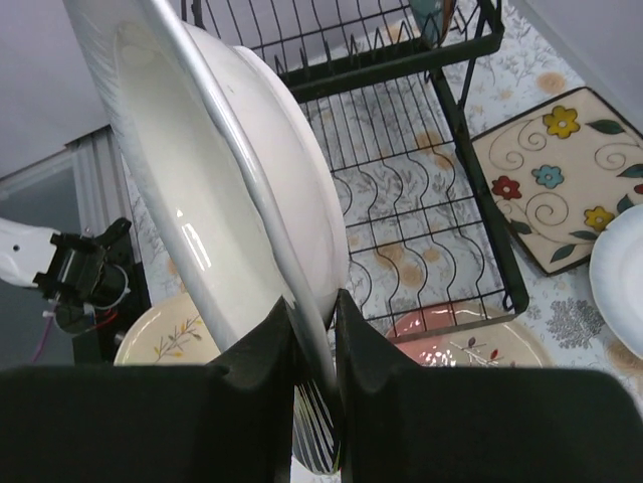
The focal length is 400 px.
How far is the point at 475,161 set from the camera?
49.0cm

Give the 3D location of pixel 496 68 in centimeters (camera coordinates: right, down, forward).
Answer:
(26.8, -27.1, 60.0)

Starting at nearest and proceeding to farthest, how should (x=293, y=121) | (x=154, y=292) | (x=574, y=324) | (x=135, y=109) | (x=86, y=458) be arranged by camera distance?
(x=86, y=458)
(x=293, y=121)
(x=135, y=109)
(x=574, y=324)
(x=154, y=292)

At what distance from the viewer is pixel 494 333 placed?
0.459m

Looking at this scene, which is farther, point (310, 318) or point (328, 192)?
point (328, 192)

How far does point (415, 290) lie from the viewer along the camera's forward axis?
502 mm

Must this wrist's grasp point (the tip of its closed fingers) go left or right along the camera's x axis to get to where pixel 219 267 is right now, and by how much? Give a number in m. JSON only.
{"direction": "left", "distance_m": 0.048}

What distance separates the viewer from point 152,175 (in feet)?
0.597

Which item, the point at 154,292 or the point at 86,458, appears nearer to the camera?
the point at 86,458

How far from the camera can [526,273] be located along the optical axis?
485 mm

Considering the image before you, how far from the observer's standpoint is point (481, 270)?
0.471 meters

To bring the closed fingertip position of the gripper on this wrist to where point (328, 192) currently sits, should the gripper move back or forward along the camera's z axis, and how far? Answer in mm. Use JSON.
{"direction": "back", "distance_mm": 19}

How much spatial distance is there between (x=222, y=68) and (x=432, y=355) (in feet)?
1.398

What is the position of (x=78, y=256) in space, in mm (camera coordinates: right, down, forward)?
(-290, 12, 467)

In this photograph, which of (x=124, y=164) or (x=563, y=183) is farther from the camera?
(x=124, y=164)

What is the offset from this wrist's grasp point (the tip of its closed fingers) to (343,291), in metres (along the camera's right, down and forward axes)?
(0.009, -0.003, -0.009)

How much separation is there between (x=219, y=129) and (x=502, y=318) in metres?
0.433

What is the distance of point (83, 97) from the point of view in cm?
63.8

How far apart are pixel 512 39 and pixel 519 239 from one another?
1.135ft

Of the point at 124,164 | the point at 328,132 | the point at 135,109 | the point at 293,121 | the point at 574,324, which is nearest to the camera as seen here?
the point at 293,121

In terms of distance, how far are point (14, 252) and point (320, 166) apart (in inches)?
17.08

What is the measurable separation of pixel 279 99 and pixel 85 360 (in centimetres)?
57.1

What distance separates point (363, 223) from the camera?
1.801 ft

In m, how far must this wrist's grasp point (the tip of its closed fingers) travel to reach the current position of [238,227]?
0.054

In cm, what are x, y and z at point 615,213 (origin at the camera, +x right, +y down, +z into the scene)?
(36.1, -3.9, 48.0)

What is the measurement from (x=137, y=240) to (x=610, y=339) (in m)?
0.646

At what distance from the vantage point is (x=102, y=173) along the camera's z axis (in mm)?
673
